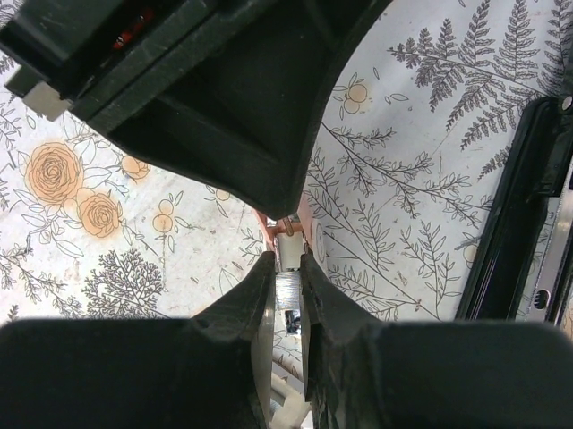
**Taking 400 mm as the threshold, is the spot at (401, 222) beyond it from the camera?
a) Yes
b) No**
b

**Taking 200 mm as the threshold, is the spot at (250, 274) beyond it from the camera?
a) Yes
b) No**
b

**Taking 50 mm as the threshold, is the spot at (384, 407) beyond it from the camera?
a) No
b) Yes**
a

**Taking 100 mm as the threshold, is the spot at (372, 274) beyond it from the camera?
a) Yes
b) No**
a

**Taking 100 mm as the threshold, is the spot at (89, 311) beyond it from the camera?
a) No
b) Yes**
b

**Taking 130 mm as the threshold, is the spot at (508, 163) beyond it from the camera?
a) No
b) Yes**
b

